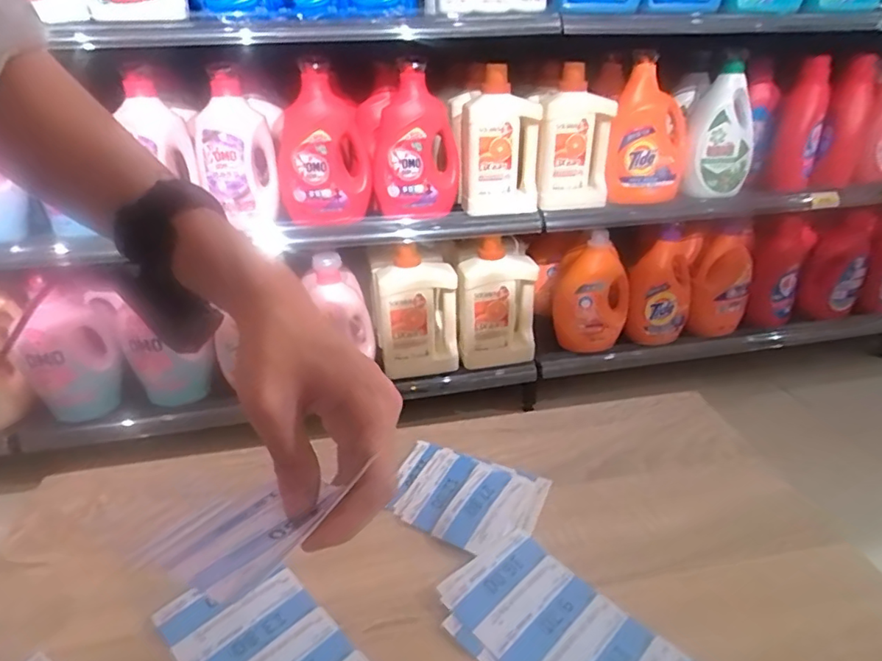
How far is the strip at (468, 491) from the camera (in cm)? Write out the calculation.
Edge pixels: (398, 480), (536, 524)
True size ≈ 11.4 cm
Size in the image = √((536 - 398)² + (524 - 480)²) = 145 px
Focal length ≈ 550 px
Depth = focal length · true size / size in the image = 550 · 11.4 / 145 = 43.2 cm
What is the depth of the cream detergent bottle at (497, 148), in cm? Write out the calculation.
Edge pixels: (505, 63), (498, 215)
True size ≈ 34.0 cm
Size in the image = √((505 - 498)² + (215 - 63)²) = 152 px
Depth = focal length · true size / size in the image = 550 · 34.0 / 152 = 123.0 cm
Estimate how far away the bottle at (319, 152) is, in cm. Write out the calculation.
Edge pixels: (322, 61), (322, 225)
True size ≈ 34.5 cm
Size in the image = 225 - 61 = 164 px
Depth = focal length · true size / size in the image = 550 · 34.5 / 164 = 115.7 cm
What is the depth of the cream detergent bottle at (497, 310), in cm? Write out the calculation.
Edge pixels: (494, 235), (498, 367)
True size ≈ 33.1 cm
Size in the image = √((498 - 494)² + (367 - 235)²) = 132 px
Depth = focal length · true size / size in the image = 550 · 33.1 / 132 = 137.9 cm
